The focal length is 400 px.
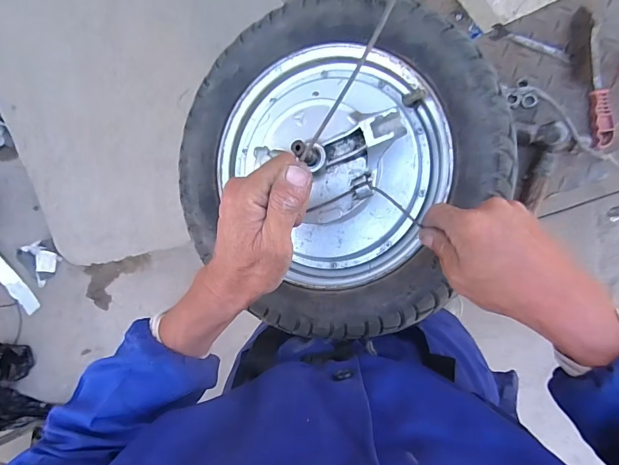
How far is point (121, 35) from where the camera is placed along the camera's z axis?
1513mm

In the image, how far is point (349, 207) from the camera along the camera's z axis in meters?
0.410

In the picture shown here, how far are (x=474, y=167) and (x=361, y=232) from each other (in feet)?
0.438

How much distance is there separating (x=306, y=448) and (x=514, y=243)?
0.694 feet

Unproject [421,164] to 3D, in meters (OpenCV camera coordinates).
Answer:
(0.124, -0.071, 0.443)

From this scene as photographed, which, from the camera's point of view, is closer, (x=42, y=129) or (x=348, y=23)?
(x=348, y=23)

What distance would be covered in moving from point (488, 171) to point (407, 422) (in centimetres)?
26.0

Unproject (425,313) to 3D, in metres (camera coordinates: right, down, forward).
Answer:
(0.127, 0.090, 0.425)

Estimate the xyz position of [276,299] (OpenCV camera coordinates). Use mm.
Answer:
(-39, 81, 467)

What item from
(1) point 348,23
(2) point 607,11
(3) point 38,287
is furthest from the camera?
(3) point 38,287

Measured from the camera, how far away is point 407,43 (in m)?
0.436

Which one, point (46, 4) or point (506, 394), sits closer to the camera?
point (506, 394)

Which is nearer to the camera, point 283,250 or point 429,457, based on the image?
point 429,457

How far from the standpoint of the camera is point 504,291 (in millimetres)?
296

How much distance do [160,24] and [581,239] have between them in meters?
1.697

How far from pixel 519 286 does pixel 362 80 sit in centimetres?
28.8

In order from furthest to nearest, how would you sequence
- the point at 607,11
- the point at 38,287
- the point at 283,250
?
the point at 38,287 → the point at 607,11 → the point at 283,250

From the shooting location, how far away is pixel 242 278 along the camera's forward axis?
0.311 m

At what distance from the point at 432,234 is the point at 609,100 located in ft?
1.851

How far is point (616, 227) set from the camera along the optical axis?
1394 millimetres

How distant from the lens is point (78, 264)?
176.1 cm

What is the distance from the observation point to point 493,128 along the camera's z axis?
1.320 ft

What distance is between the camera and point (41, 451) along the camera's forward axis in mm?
324
